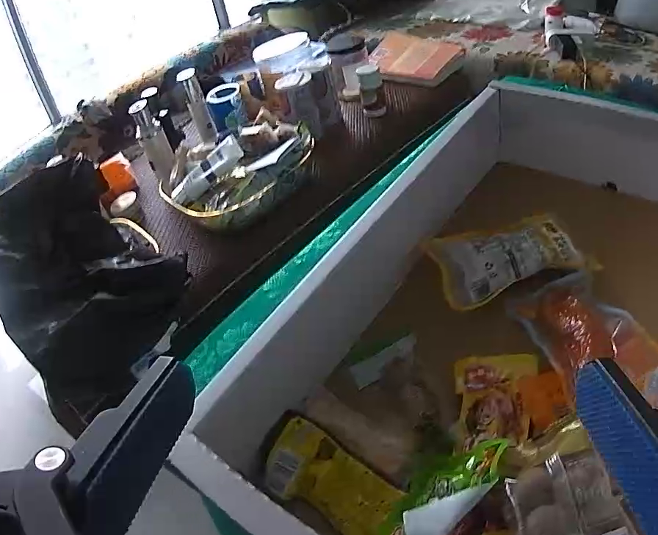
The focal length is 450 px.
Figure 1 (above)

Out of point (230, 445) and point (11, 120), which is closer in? Point (230, 445).
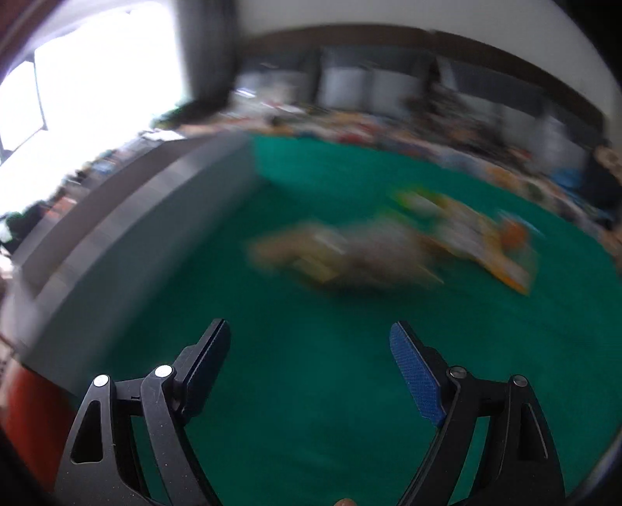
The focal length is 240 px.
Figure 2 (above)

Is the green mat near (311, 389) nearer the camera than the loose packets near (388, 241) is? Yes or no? Yes.
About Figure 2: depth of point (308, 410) Approximately 6.2 in.
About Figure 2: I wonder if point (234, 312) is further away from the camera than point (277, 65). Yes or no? No.
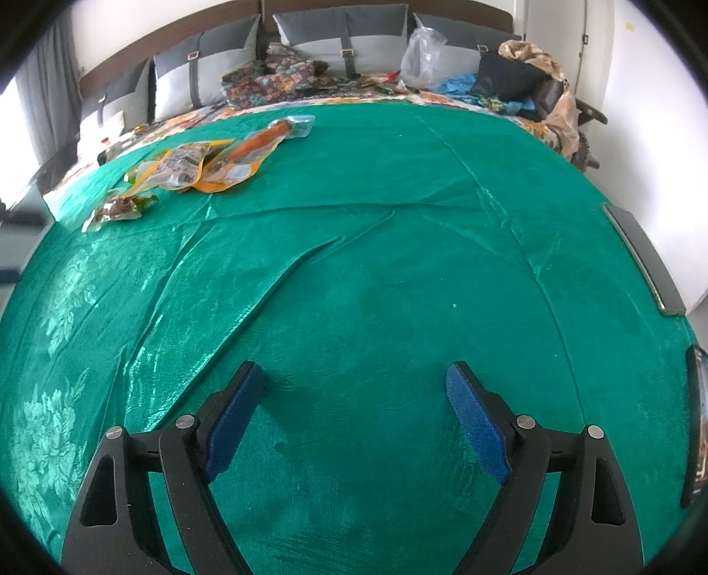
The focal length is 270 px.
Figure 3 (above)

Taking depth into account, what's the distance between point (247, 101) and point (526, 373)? Approximately 39.3 in.
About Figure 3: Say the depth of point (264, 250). Approximately 6.7 in.
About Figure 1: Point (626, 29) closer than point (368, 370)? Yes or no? No.
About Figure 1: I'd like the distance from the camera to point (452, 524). Approximately 8.3 in.
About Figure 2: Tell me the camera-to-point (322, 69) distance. Approximately 42.3 in.
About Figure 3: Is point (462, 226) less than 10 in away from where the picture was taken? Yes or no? Yes.
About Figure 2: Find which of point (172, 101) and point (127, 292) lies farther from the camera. Point (172, 101).
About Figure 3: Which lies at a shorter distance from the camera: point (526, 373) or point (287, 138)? Point (526, 373).
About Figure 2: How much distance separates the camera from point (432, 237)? Approximately 9.7 in.
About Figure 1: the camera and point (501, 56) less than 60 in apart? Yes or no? Yes.
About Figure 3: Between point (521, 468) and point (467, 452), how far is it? Approximately 2.0 in.
